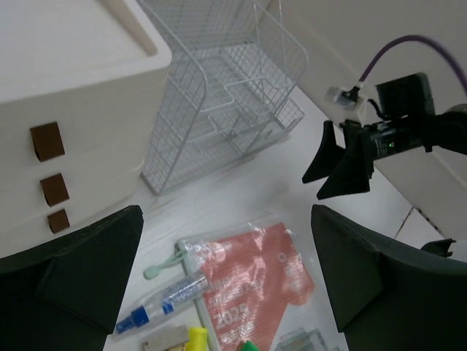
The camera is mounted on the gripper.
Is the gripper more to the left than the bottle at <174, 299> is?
no
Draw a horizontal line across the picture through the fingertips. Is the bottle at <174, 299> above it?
no
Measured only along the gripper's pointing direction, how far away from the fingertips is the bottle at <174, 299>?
around 37mm
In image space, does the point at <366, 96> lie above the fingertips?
yes
